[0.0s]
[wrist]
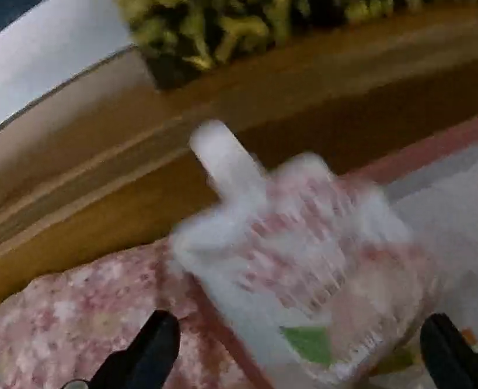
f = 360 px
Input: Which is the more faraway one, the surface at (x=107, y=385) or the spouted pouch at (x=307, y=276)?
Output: The spouted pouch at (x=307, y=276)
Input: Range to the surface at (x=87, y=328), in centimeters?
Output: 14.1 cm
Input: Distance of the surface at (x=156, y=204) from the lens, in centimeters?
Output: 15.2 cm
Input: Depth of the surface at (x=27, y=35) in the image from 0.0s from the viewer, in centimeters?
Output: 19.7 cm
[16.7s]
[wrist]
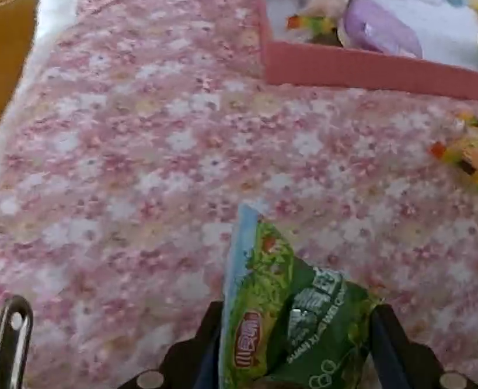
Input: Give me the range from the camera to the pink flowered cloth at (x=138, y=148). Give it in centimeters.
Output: 16.5 cm
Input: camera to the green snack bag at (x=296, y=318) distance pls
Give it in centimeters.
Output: 9.9 cm
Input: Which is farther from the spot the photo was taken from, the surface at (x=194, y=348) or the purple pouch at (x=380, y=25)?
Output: The purple pouch at (x=380, y=25)
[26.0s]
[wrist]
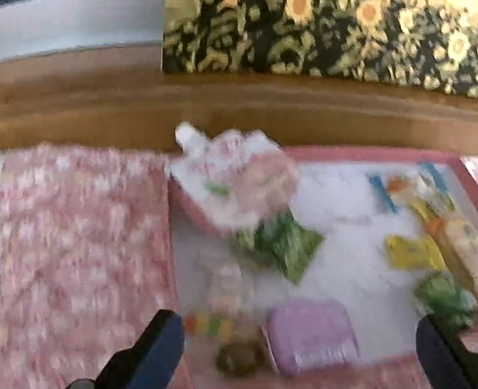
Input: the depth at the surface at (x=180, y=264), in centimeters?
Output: 22.7 cm
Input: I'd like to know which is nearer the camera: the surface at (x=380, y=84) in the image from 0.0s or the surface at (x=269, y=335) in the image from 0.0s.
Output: The surface at (x=269, y=335) in the image from 0.0s
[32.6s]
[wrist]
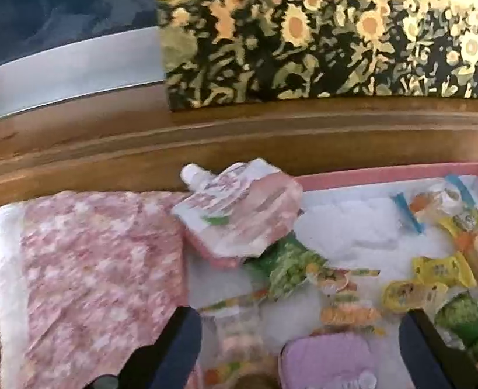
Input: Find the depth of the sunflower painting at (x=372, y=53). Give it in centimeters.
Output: 27.0 cm
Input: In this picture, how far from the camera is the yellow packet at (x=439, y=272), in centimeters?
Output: 22.9 cm
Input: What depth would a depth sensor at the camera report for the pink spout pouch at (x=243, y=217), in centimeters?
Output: 22.2 cm
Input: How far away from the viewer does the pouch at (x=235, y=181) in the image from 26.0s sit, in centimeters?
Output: 22.6 cm
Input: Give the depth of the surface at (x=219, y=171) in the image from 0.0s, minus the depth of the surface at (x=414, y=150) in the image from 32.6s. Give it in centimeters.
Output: -16.9 cm
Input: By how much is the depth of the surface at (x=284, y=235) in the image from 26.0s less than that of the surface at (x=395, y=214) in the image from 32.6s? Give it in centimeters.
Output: 4.1 cm
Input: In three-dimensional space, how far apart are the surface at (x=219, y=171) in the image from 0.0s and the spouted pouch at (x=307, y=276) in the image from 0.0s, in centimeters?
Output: 4.7 cm
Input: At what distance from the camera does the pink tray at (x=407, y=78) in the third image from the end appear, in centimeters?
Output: 18.5 cm
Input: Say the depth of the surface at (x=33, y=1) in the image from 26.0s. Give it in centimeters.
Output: 29.3 cm
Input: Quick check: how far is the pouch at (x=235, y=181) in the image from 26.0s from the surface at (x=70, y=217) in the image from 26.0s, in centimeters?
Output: 13.0 cm
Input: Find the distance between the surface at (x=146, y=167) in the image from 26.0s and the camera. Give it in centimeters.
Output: 27.4 cm
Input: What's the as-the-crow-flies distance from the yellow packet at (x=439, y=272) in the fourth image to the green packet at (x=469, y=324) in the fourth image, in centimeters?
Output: 5.1 cm
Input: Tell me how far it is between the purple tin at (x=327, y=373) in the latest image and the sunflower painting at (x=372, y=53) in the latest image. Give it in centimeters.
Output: 24.7 cm
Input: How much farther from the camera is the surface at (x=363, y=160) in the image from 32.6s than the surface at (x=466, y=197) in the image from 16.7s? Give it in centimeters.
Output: 13.3 cm
